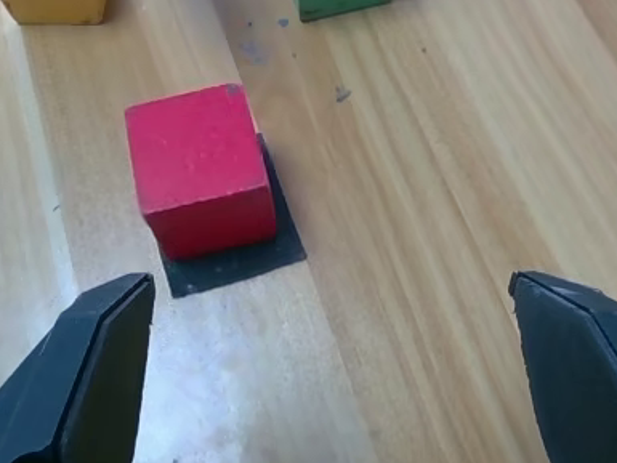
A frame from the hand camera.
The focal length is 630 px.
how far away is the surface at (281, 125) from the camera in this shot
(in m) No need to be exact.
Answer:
Approx. 0.25 meters.
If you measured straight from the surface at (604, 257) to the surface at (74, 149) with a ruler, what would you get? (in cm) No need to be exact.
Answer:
Approx. 20 centimeters.
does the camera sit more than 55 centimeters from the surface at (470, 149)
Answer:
No.
